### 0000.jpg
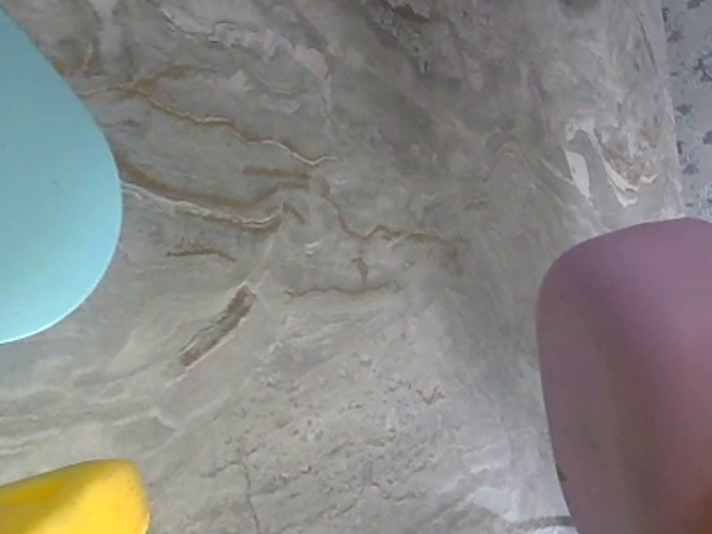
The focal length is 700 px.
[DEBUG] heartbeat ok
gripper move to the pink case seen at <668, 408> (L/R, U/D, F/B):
Right: 29mm, up: 11mm, forward: 4mm.
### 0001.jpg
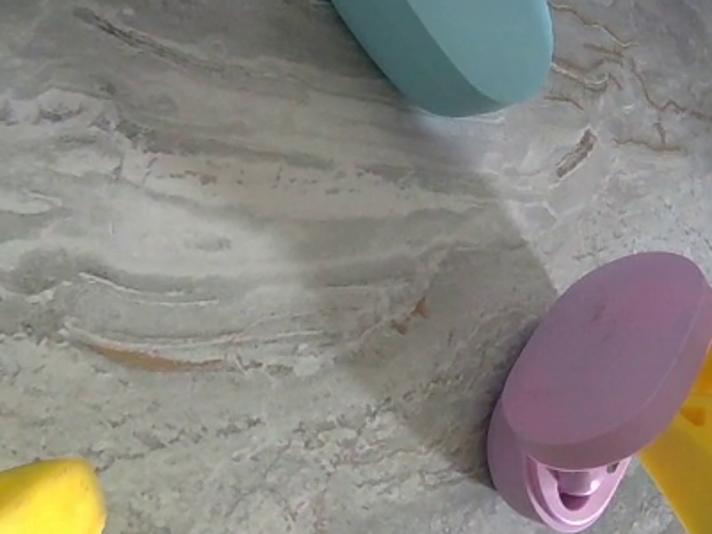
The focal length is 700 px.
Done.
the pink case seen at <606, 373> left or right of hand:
Right.
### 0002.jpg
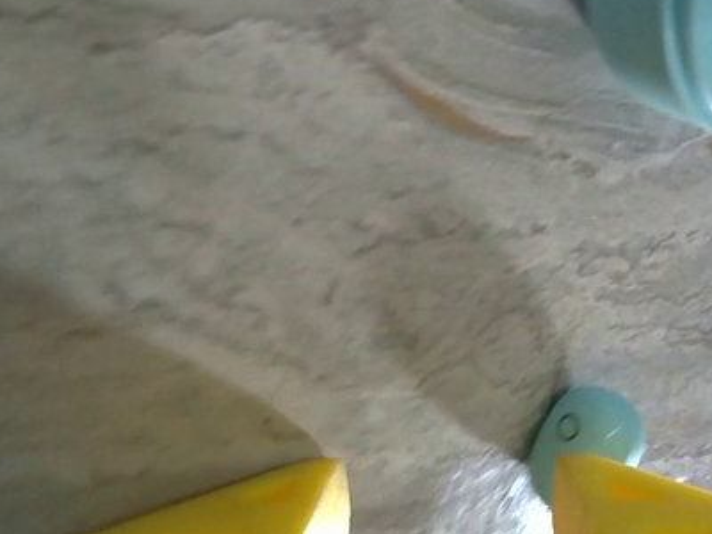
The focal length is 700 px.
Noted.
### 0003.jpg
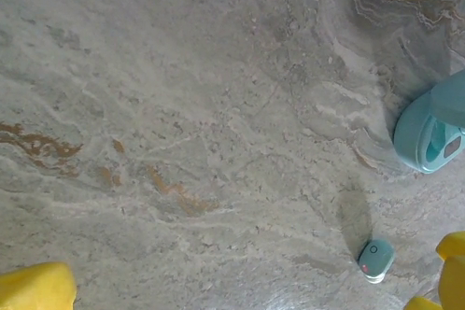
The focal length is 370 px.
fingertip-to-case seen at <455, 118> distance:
114mm.
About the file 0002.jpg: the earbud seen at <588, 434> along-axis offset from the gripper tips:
16mm.
